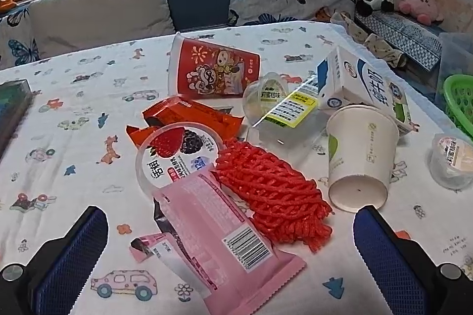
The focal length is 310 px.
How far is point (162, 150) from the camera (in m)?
0.292
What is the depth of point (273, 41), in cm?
59.1
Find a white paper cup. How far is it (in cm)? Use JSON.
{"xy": [361, 136], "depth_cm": 24.9}
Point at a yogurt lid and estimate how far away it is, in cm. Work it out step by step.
Position in the image: (174, 152)
Opposite edges: (136, 173), (213, 130)
Apparent size = sqrt((213 - 136)^2 + (173 - 130)^2) = 88 px
True size ≈ 8.6 cm
Distance = focal length * true size / apparent size = 310 * 8.6 / 88 = 30.3 cm
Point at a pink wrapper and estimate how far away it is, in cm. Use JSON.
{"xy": [208, 241], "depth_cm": 20.6}
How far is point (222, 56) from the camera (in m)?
0.386
